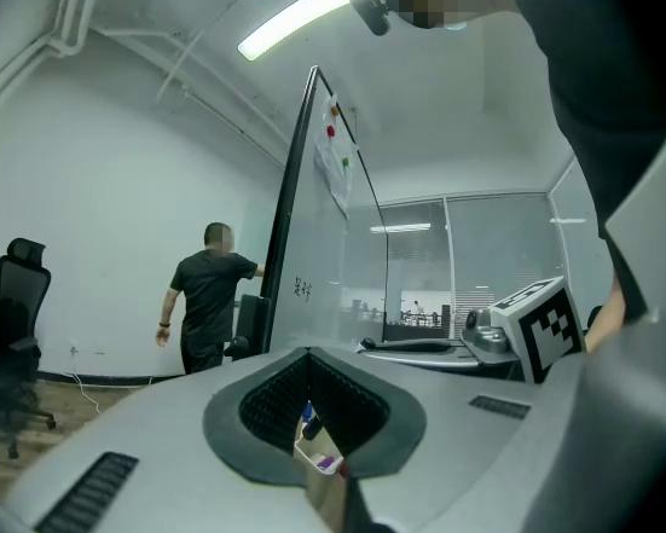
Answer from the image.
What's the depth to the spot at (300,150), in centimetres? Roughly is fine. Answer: 26 cm or so.
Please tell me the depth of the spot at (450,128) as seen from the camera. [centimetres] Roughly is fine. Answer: Around 188 cm.
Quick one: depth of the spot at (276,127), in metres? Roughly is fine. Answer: Its depth is about 2.05 m.
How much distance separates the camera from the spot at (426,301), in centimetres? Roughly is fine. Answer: Somewhere near 177 cm.
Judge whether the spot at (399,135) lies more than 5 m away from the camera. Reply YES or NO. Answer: NO
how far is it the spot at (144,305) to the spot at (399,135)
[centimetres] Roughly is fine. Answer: Best guess: 370 cm.
